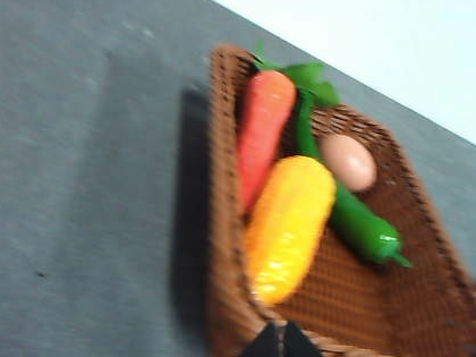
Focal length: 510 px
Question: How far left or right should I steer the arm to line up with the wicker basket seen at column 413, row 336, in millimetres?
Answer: 87 millimetres to the right

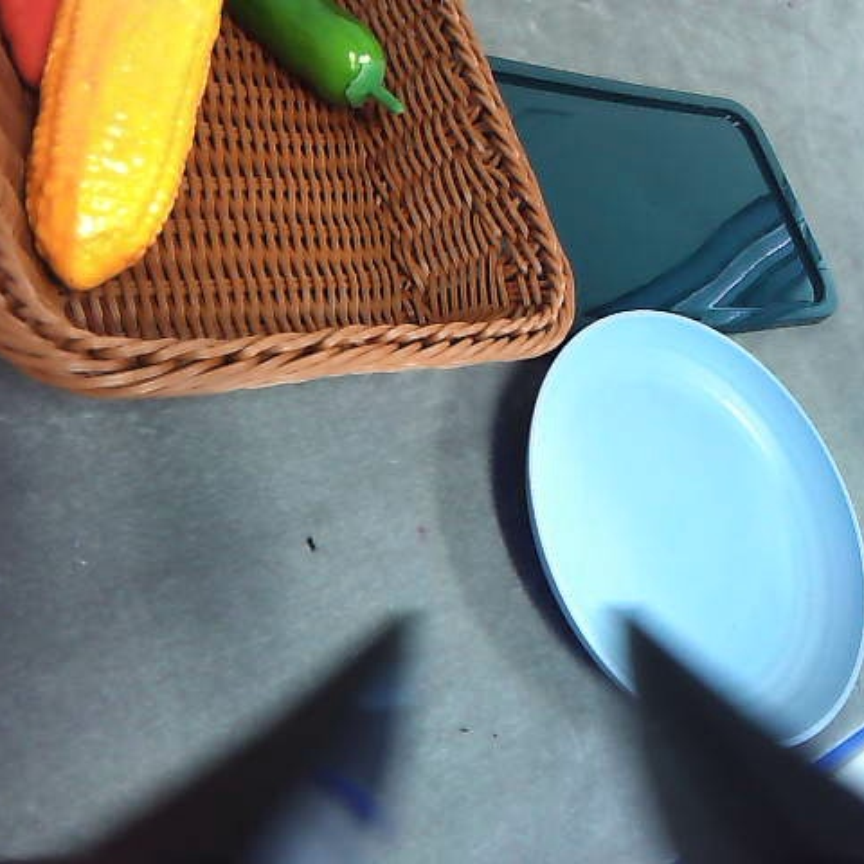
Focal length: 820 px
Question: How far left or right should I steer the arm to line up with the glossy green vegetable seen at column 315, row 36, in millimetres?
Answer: 80 millimetres to the left

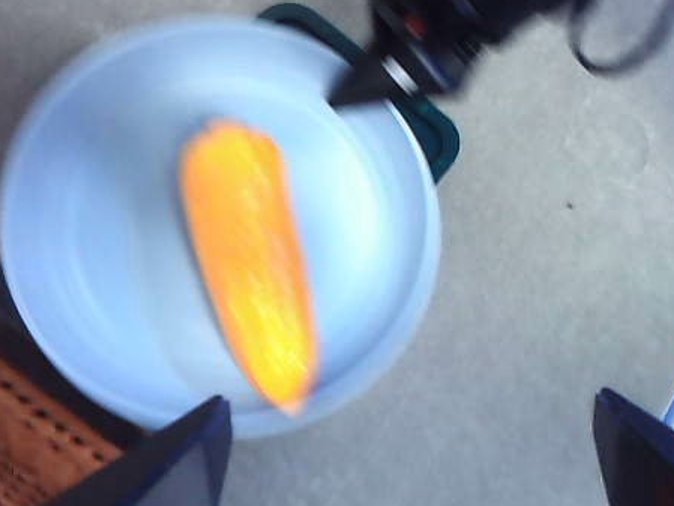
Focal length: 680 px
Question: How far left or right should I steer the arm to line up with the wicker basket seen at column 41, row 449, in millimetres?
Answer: 186 millimetres to the left

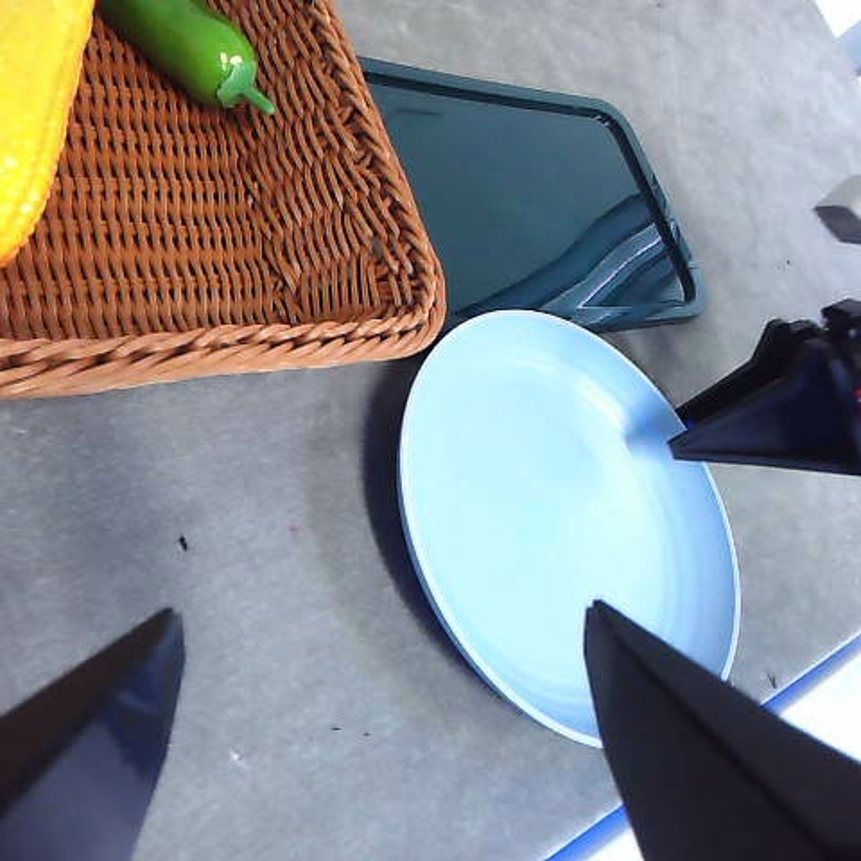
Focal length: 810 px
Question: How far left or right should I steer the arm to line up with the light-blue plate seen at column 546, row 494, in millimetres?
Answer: 75 millimetres to the right

